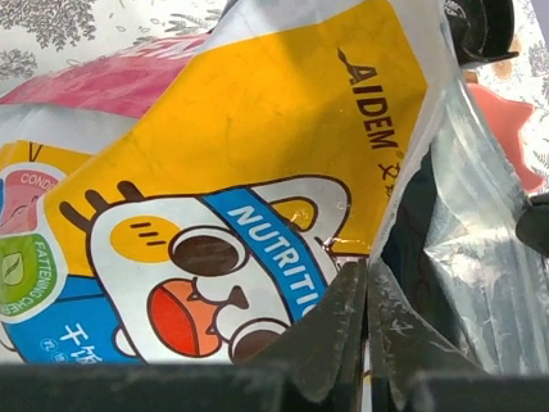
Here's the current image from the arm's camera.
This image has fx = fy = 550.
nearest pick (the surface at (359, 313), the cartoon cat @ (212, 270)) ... The surface at (359, 313)
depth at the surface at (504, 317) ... 6.6 inches
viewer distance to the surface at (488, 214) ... 6.4 inches
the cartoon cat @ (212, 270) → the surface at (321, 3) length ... 3.6 inches
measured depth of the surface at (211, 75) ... 6.1 inches
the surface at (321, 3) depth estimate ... 5.7 inches
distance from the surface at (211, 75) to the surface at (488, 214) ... 3.6 inches
